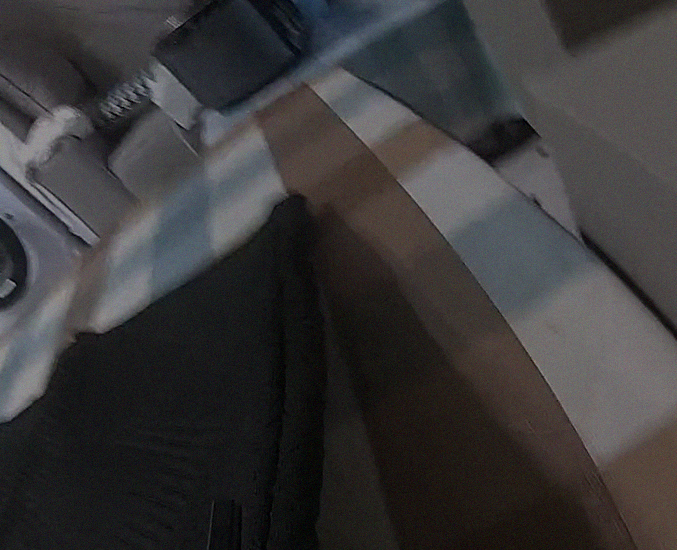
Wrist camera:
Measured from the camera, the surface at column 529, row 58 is 24.0 in away.
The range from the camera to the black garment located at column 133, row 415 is 9.7 in.
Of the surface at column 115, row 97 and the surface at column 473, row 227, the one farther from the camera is the surface at column 115, row 97.
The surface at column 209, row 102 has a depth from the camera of 40.5 in.
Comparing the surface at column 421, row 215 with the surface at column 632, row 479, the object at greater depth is the surface at column 421, row 215.
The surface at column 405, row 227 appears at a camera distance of 10.6 in.
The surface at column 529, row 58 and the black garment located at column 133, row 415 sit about 24.3 in from each other.
